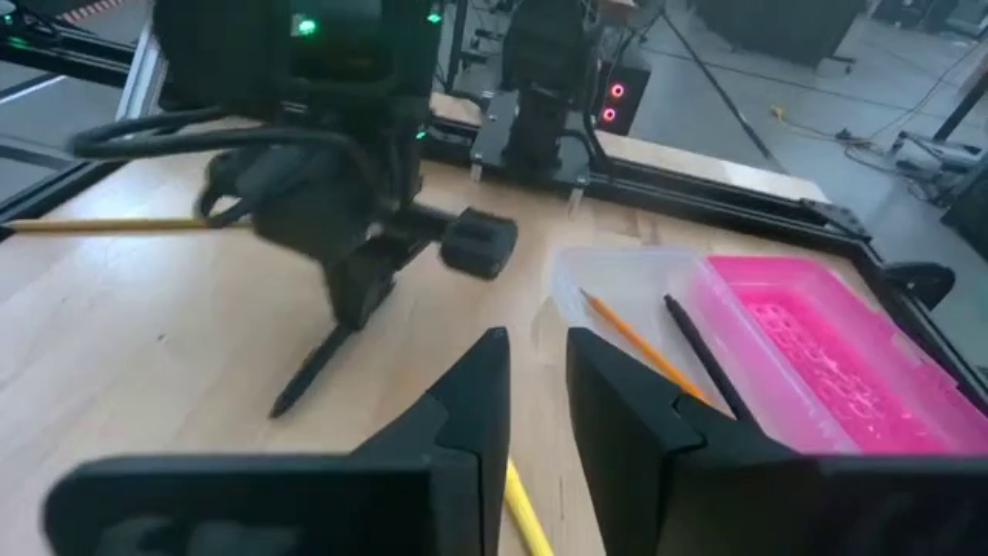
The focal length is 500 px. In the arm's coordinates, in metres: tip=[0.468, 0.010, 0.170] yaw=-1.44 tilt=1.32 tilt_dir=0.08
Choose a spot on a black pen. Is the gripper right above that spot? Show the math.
Black pen: pixel (697, 348)
Spot straight below the gripper: below the image
Error right in the image ~ 0.175 m
Error up in the image ~ 0.195 m
Image right, in the arm's axes = (cos(yaw), sin(yaw)) = (cos(-1.44), sin(-1.44)) = (0.130, -0.991)
Image up, in the arm's axes = (-sin(yaw), cos(yaw)) = (0.991, 0.130)
Move = error right * image right + error up * image up = 0.175 * (0.130, -0.991) + 0.195 * (0.991, 0.130) = (0.216, -0.148) m
Goal = tip + move = (0.468, 0.010) + (0.216, -0.148) = (0.684, -0.138) m
Distance to move = sqrt(0.216**2 + (-0.148)**2) = 0.262 m
Lined up (within 0.02 m)? 0.262 >= 0.02, so no
